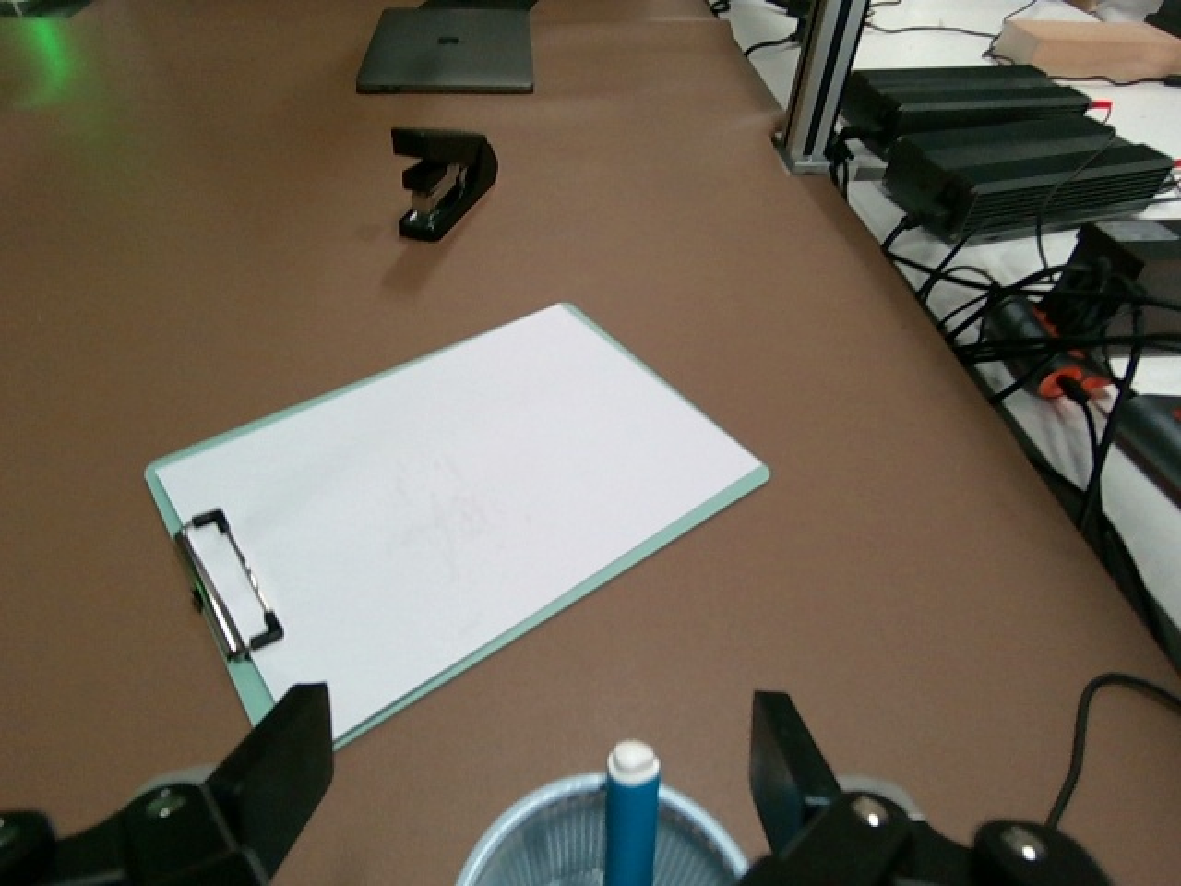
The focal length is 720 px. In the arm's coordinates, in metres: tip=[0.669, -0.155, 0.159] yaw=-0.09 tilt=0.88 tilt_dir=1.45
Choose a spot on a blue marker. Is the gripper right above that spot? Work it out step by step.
Blue marker: pixel (633, 765)
Where the gripper would land: (551, 804)
Error right in the image ≈ 0.023 m
Error up in the image ≈ 0.002 m
Image right, in the arm's axes = (cos(yaw), sin(yaw)) = (cos(-0.09), sin(-0.09)) = (0.996, -0.090)
Image up, in the arm's axes = (-sin(yaw), cos(yaw)) = (0.090, 0.996)
Move = error right × image right + error up × image up = 0.023 × (0.996, -0.090) + 0.002 × (0.090, 0.996) = (0.023, 0.000) m
Goal = tip + move = (0.669, -0.155) + (0.023, 0.000) = (0.692, -0.155) m
Distance to move = √(0.023² + 0.000²) = 0.023 m
Lined up (within 0.02 m)? 0.023 ≥ 0.02, so no
